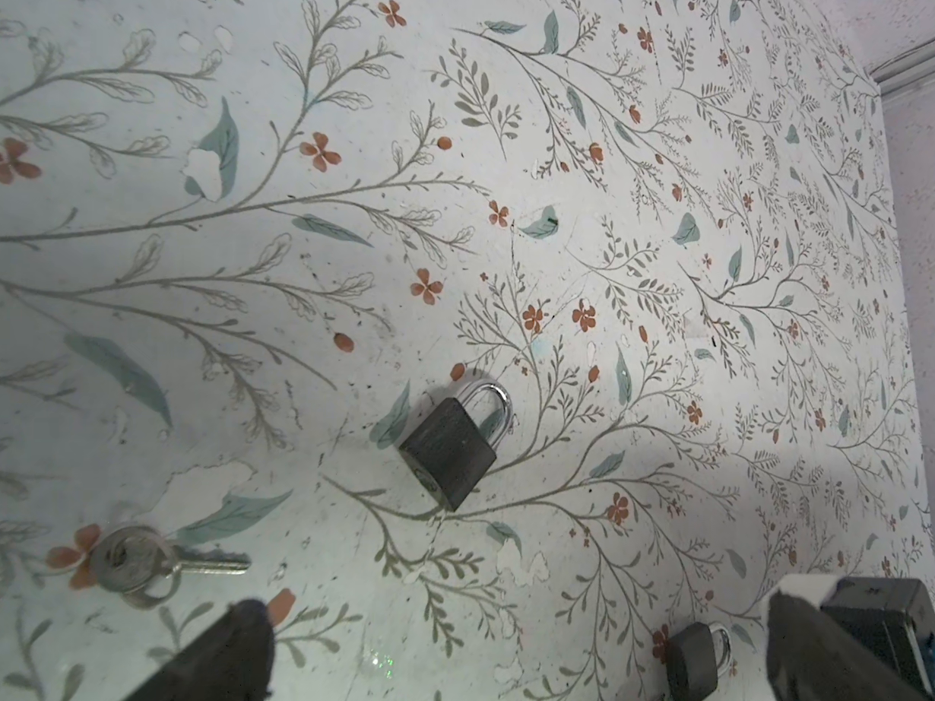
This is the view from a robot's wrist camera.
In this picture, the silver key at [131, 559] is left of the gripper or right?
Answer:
The side of the gripper that the silver key at [131, 559] is on is the left.
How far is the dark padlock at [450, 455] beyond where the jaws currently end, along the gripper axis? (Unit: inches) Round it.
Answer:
Only counting the approach direction, the dark padlock at [450, 455] is forward of the fingertip plane by 4 in.
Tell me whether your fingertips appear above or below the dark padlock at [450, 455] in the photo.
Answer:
In the photo, the fingertips are below the dark padlock at [450, 455].
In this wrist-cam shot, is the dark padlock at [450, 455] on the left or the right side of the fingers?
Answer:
Horizontally, the dark padlock at [450, 455] is offset from the gripper to the left.
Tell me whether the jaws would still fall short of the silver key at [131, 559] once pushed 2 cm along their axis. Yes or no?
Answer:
Yes.
